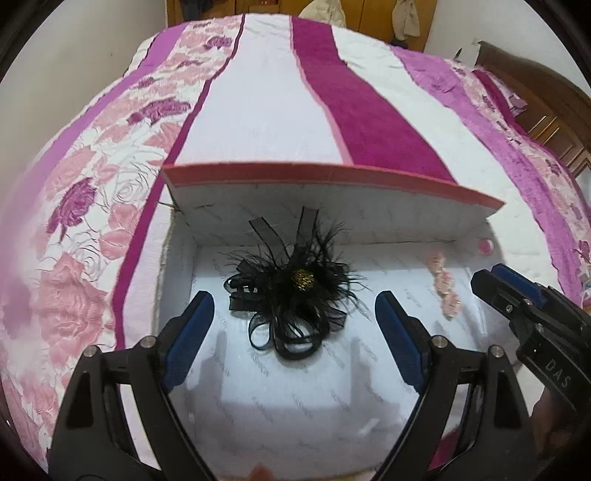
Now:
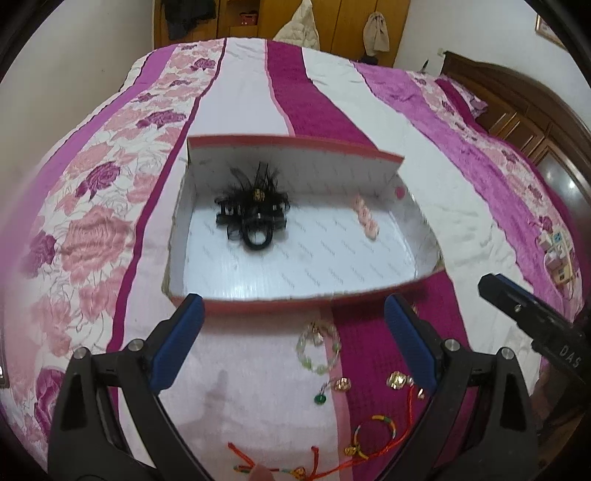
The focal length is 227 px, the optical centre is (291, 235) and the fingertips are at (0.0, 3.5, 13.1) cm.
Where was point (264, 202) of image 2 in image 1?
[312, 289]
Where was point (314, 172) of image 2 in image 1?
[386, 217]
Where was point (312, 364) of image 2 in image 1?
out of view
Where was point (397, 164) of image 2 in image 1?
[493, 210]
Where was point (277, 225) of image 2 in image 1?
[332, 325]
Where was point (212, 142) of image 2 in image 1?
[218, 176]
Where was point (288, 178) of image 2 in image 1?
[346, 226]
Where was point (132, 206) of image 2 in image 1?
[107, 263]
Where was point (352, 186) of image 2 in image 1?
[429, 233]
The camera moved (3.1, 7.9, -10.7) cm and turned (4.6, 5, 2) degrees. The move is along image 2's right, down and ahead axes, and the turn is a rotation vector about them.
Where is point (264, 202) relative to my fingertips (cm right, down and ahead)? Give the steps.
In image 1: (312, 289)
Lens distortion: small
Without the rotation = (312, 289) rotated by (-4.6, -5, -2) degrees = (295, 308)
Shift in y = 308 - 202 = 106 px
Pixels from centre = 308 - 235 = 73 px
Depth = (focal length × move down - pixels from centre × move ahead) / shift = (227 × 7.9 - 73 × (-10.7)) / 106 = (1793.3 - (-781.1)) / 106 = 2574.4 / 106 = 24.3 cm
Right of the camera = (x - centre x) × depth / focal length = (264 - 291) × 24.3 / 227 = -2.9 cm
Down from the camera = (y - centre y) × depth / focal length = (202 - 235) × 24.3 / 227 = -3.5 cm
Offset = (right, down, depth) - fingertips = (-2.9, -3.5, 24.3) - (0.0, 3.5, 13.1) = (-2.9, -7.0, 11.2) cm
Between the fingers? no
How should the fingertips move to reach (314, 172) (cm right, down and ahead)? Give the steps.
In image 1: (386, 217)
Lens distortion: small
Without the rotation = (386, 217) rotated by (-4.6, -5, -2) degrees = (363, 233)
Shift in y = 233 - 172 = 61 px
Pixels from centre = 233 - 235 = -2 px
Depth = (focal length × move down - pixels from centre × move ahead) / shift = (227 × 7.9 - (-2) × (-10.7)) / 61 = (1793.3 - 21.4) / 61 = 1771.9 / 61 = 29.0 cm
Right of the camera ≈ 3.1 cm
Down from the camera ≈ -8.3 cm
Offset = (right, down, depth) - fingertips = (3.1, -8.3, 29.0) - (0.0, 3.5, 13.1) = (3.1, -11.8, 15.9) cm
Between the fingers? no
